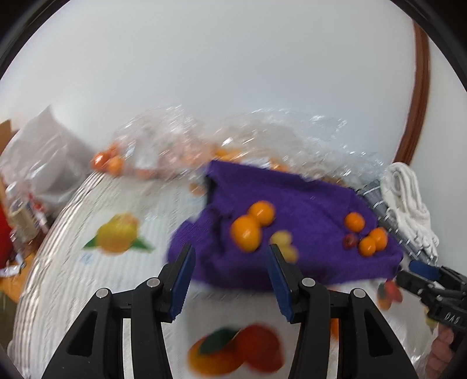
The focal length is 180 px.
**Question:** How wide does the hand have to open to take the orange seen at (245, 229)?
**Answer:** 3.4 cm

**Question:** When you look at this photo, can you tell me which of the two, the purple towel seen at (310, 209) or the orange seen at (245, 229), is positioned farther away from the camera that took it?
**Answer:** the purple towel

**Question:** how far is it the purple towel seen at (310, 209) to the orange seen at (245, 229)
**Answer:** 16.7 cm

